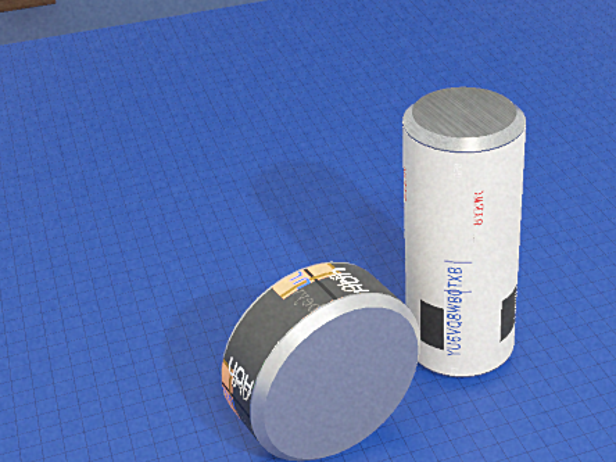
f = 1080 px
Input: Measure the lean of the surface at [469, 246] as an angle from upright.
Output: ~0 degrees
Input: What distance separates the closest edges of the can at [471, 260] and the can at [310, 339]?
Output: ~0.015 m
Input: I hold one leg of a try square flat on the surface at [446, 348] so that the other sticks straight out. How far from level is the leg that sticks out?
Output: ~0 degrees
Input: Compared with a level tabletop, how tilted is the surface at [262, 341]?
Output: ~44 degrees
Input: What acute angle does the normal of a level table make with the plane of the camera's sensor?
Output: ~35 degrees
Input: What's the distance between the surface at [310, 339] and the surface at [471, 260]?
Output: ~0.086 m
